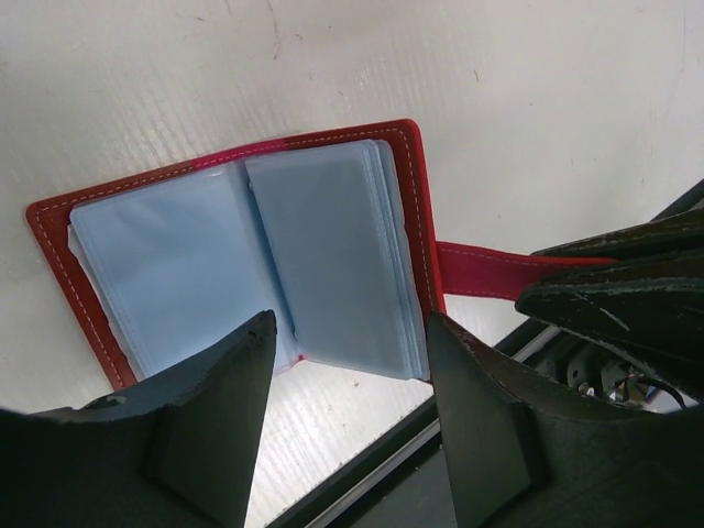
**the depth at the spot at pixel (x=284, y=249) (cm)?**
~17.8cm

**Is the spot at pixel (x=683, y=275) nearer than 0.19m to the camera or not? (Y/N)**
Y

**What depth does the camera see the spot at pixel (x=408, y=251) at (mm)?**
~148mm

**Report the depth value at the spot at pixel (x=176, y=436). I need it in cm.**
~6.7cm

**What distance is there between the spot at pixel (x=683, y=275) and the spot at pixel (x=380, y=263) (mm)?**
~85mm

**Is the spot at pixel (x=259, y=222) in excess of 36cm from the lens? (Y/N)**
N

